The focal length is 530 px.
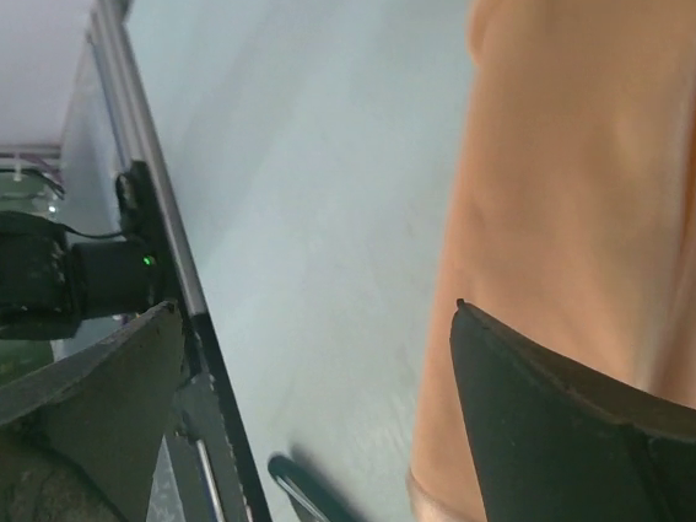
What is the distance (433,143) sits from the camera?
0.21m

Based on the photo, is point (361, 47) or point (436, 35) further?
point (361, 47)

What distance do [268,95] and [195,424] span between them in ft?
0.86

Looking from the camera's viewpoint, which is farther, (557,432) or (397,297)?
(397,297)

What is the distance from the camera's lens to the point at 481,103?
0.19m

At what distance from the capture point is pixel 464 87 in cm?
20.0

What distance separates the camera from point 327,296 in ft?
0.91

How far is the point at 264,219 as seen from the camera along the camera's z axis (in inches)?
12.47

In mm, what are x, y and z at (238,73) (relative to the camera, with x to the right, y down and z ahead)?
(-69, -118, 325)

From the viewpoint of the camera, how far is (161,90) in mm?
421

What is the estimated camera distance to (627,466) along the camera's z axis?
66mm

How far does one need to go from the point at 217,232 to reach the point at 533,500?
30.5 centimetres

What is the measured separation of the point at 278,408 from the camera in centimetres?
32.3

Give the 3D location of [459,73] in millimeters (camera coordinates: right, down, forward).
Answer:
(42, -71, 201)

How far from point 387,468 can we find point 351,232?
0.11m

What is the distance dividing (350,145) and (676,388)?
6.40 inches

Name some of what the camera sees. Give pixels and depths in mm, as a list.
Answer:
- dark utensil handle [318, 501]: 285 mm
- napkin [631, 176]: 158 mm
- dark rail [165, 249]: 419 mm

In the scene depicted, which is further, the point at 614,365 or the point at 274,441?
the point at 274,441
